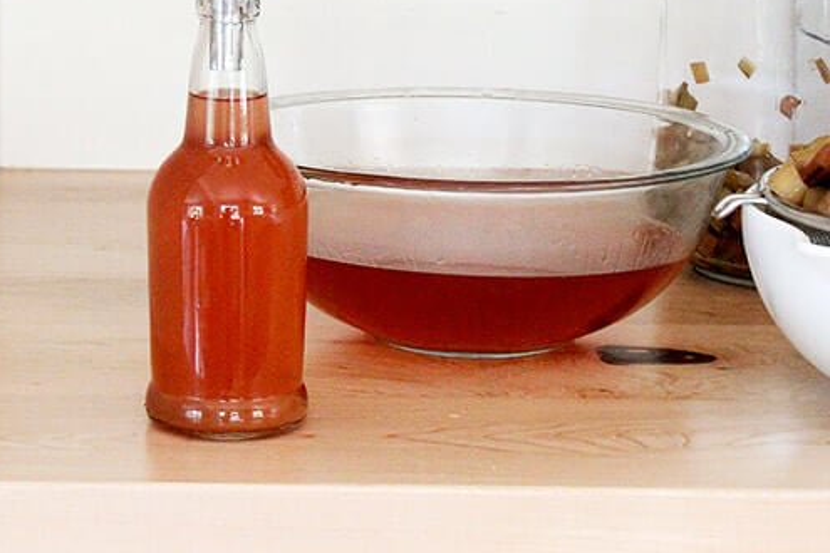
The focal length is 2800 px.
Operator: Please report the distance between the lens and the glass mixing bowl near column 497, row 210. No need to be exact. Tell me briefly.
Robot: About 1.5m.
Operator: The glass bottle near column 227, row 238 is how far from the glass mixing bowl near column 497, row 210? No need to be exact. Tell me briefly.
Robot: Around 0.2m.
